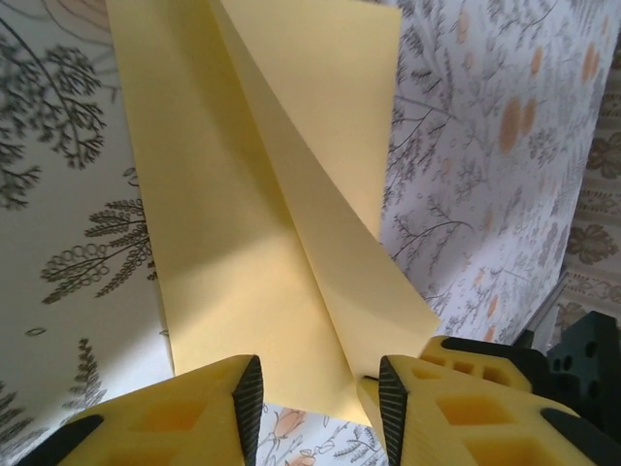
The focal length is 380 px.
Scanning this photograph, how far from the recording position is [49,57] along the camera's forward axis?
0.071 m

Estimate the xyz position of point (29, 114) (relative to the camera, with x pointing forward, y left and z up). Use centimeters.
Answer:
(7.1, 5.4, 2.3)

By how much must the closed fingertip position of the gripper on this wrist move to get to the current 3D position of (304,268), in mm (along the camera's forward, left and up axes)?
(44, 5, 22)

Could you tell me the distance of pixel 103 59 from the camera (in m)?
0.078

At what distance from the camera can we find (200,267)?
107 millimetres

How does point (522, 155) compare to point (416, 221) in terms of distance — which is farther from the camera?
point (522, 155)

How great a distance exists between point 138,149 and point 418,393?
79mm

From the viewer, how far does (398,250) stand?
0.188 m

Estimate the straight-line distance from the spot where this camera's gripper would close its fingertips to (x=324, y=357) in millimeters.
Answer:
68

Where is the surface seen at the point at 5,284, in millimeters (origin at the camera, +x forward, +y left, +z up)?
(75, 62, -10)

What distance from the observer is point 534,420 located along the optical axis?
59mm

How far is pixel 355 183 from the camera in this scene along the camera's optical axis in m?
0.148

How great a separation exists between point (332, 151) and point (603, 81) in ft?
1.689

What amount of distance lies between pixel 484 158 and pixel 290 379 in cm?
18.5

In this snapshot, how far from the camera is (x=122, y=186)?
0.086 metres

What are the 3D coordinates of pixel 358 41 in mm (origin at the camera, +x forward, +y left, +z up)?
(131, -16, 67)

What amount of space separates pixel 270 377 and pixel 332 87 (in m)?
0.105

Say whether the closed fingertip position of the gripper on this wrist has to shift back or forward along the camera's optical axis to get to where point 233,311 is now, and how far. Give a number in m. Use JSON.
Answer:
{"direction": "forward", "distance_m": 0.025}

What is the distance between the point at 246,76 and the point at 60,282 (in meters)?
0.066

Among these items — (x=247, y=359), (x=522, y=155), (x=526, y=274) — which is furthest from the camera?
(x=526, y=274)

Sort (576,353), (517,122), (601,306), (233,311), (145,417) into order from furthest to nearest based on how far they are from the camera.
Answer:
(601,306) > (517,122) > (576,353) > (233,311) > (145,417)

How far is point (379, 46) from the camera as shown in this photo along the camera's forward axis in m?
0.140

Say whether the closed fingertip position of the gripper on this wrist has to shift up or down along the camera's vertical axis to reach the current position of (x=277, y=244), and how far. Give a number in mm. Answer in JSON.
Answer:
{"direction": "up", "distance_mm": 31}

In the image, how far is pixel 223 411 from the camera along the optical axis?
64 millimetres

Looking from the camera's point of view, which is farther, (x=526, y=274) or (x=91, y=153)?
(x=526, y=274)

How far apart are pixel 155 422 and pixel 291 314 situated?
74 mm
